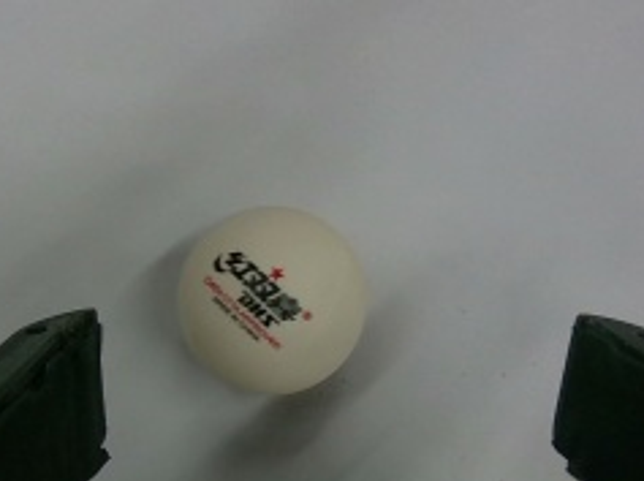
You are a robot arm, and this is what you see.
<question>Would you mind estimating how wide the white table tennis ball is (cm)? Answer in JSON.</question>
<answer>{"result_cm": 3.5}</answer>
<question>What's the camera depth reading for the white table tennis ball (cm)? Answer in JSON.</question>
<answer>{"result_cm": 10.5}</answer>
